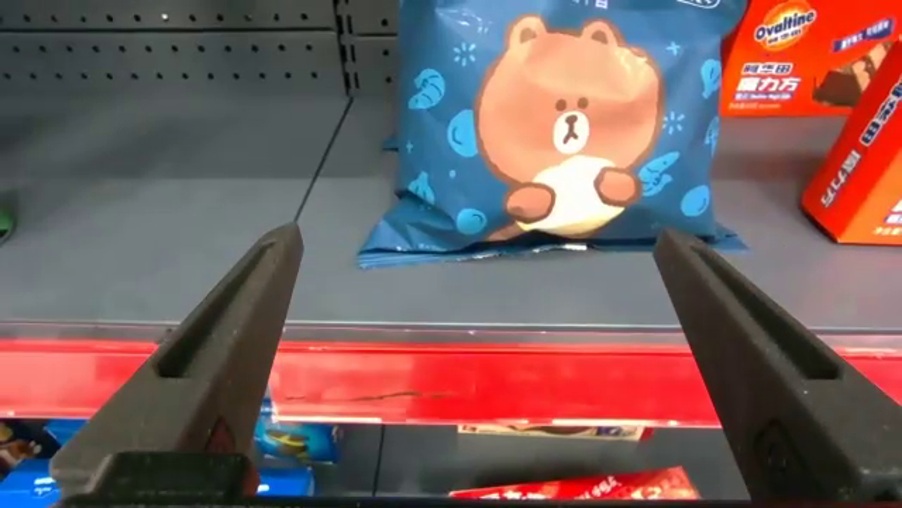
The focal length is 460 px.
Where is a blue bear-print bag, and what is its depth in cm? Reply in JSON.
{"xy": [565, 127], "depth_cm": 19.5}
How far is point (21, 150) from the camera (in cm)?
32.1
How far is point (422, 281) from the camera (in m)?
0.223
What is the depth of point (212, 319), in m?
0.087
